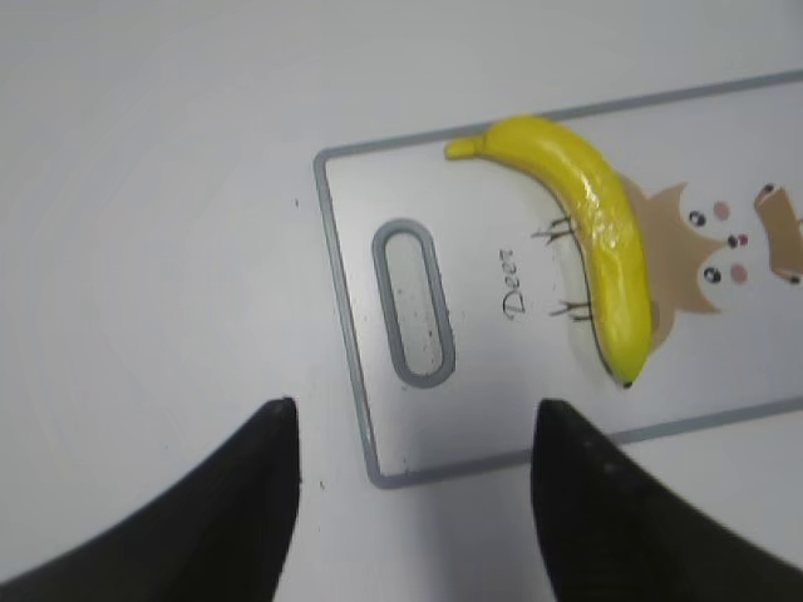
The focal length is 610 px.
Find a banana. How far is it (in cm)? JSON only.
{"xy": [533, 144], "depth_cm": 37.4}
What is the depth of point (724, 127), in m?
0.401
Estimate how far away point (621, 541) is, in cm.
7.7
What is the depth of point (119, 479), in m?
0.391
